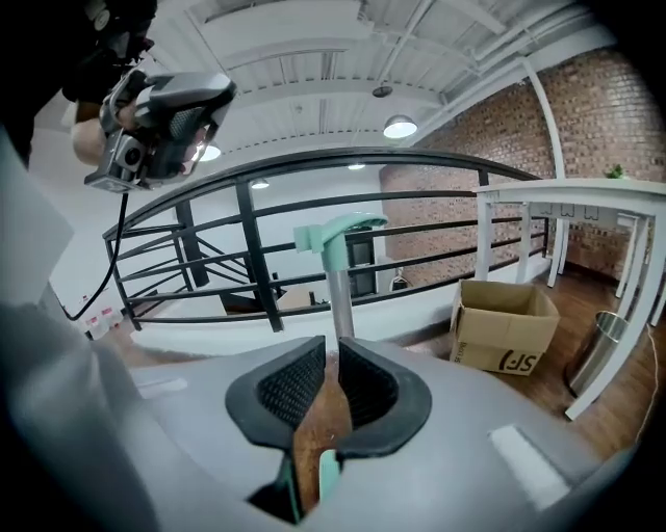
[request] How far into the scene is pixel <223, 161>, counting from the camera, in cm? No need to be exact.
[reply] 333 cm
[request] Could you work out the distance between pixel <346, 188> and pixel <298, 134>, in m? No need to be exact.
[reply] 2.68 m
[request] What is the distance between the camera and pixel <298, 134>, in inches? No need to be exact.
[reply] 129 in
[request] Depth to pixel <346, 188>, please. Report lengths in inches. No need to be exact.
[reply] 217 in
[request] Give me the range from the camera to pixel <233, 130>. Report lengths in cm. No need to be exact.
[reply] 243 cm
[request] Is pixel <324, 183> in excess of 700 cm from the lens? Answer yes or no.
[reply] No
